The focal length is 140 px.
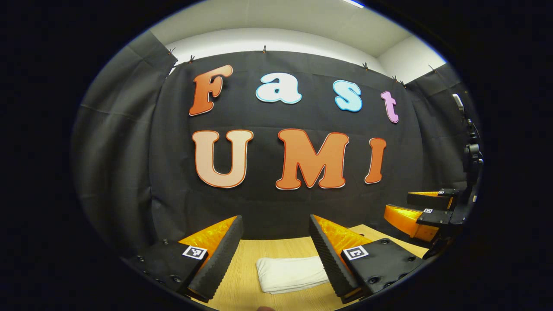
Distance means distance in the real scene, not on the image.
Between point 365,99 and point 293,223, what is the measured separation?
1005 millimetres

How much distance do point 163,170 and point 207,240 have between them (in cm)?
76.4

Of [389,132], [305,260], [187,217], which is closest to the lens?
[305,260]

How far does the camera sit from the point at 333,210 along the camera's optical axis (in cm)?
71.8

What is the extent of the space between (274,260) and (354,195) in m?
0.64

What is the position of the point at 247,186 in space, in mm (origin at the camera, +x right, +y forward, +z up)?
(-142, 661, -159)

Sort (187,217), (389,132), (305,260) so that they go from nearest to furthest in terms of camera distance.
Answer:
(305,260) < (187,217) < (389,132)

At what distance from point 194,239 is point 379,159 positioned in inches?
39.55

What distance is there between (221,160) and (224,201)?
0.800 feet

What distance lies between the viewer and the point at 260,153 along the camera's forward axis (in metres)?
0.66

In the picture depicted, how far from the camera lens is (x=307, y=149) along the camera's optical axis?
0.68 metres

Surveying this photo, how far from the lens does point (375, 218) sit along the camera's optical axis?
783 mm

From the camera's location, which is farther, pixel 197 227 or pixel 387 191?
pixel 387 191

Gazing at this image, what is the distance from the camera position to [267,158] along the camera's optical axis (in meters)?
0.67

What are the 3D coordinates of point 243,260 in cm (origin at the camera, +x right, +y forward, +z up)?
(-16.8, 52.0, -60.4)

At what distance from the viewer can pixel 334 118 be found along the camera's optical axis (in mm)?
690

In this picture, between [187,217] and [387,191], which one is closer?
[187,217]

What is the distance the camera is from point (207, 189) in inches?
25.45

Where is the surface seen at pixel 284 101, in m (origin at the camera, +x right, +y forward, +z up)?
(0.046, 0.663, 0.335)

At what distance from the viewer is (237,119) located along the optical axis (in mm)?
649

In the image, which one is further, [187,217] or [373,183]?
[373,183]

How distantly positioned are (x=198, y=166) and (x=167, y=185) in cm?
25.6

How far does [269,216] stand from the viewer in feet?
2.24
